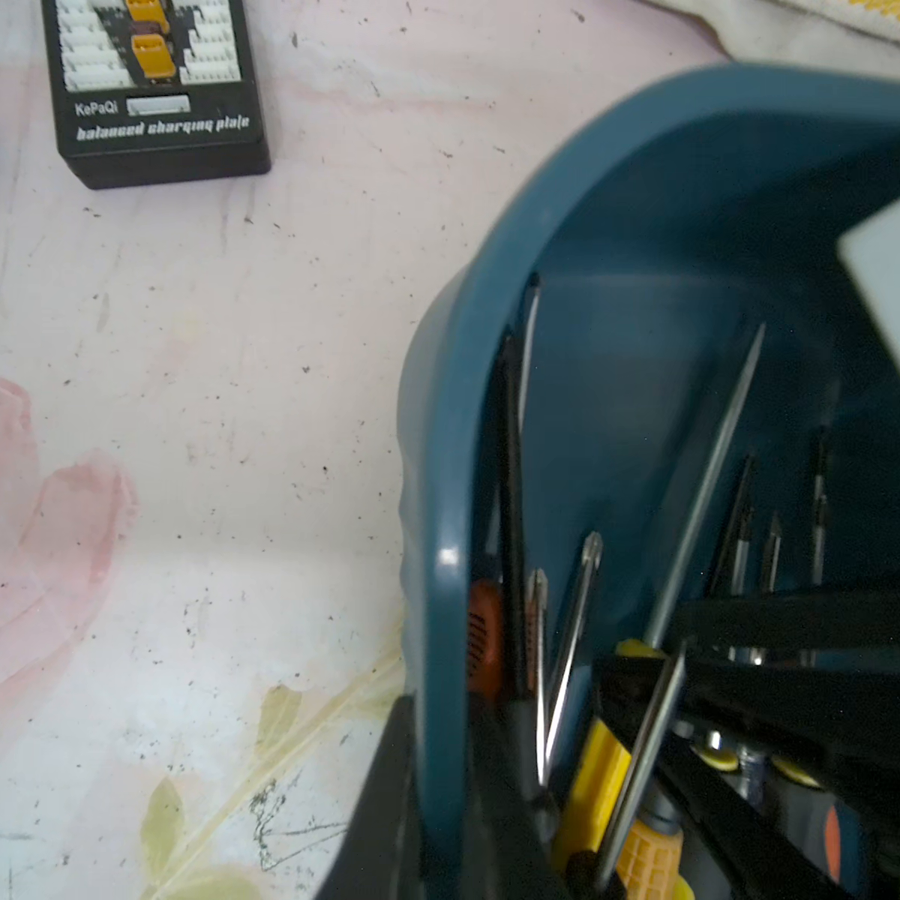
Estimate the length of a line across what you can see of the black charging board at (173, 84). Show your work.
Physical size ≈ 7.0 cm
Edges: (51, 96), (255, 77)
Size in pixels = √((255 − 51)² + (96 − 77)²) = 205 px
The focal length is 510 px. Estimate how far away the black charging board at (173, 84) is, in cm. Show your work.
Distance = focal length × physical size / size in pixels = 510 × 7.0 / 205 = 17.4 cm
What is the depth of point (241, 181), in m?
0.20
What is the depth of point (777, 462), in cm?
16.9
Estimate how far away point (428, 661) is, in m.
0.07
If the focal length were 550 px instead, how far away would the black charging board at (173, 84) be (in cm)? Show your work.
Distance = focal length × physical size / size in pixels = 550 × 7.0 / 205 = 18.8 cm
